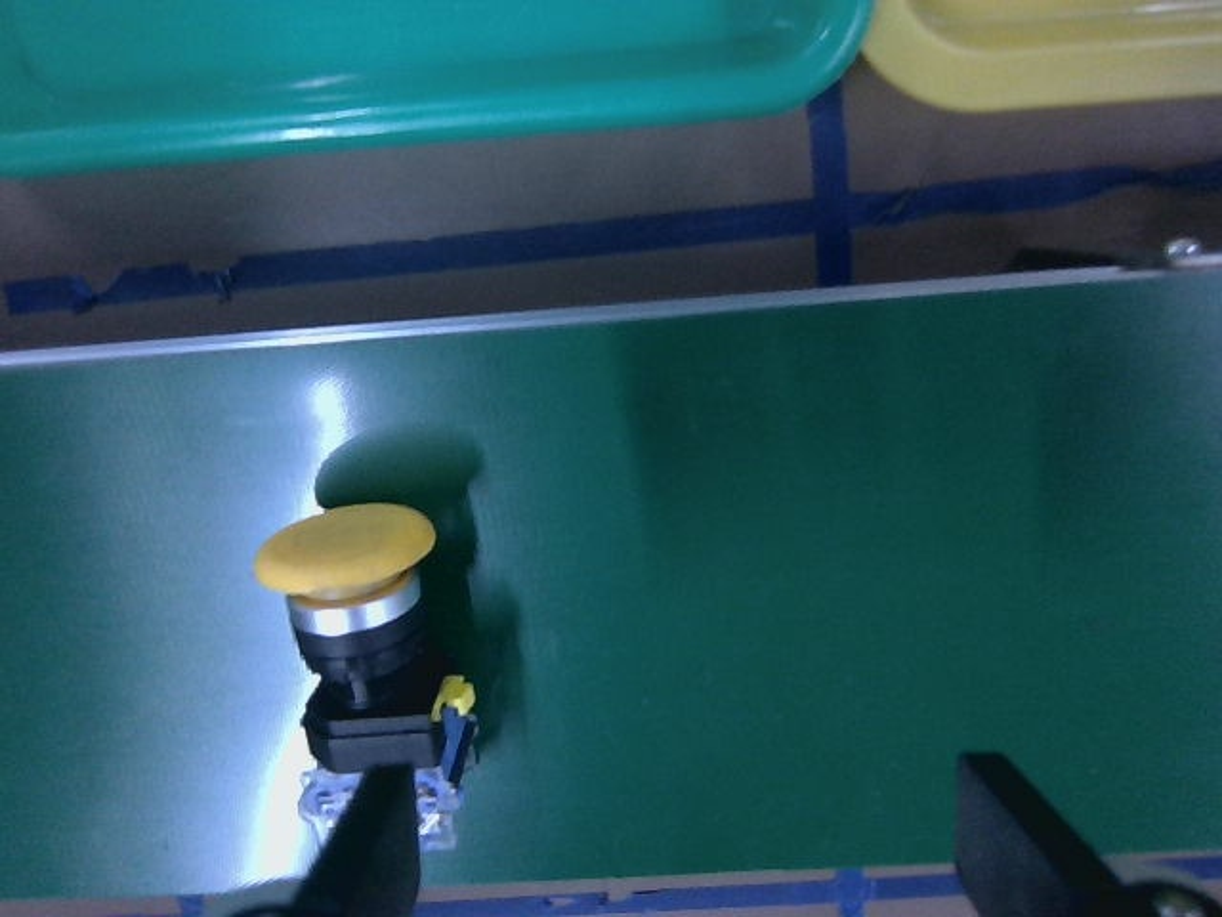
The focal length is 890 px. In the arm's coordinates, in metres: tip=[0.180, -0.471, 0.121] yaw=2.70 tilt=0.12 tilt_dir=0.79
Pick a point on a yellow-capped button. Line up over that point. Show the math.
Yellow-capped button: at (346, 553)
Spot straight below the gripper: (673, 640)
Error right in the image ≈ -0.070 m
Error up in the image ≈ 0.031 m
Image right, in the arm's axes = (cos(yaw), sin(yaw)) = (cos(2.70), sin(2.70)) = (-0.904, 0.427)
Image up, in the arm's axes = (-sin(yaw), cos(yaw)) = (-0.427, -0.904)
Move = error right × image right + error up × image up = -0.070 × (-0.904, 0.427) + 0.031 × (-0.427, -0.904) = (0.050, -0.058) m
Goal = tip + move = (0.180, -0.471) + (0.050, -0.058) = (0.230, -0.529) m
Length of the move = √(0.050² + (-0.058)²) = 0.077 m
Lined up to begin with (within 0.02 m)? 0.077 ≥ 0.02, so no
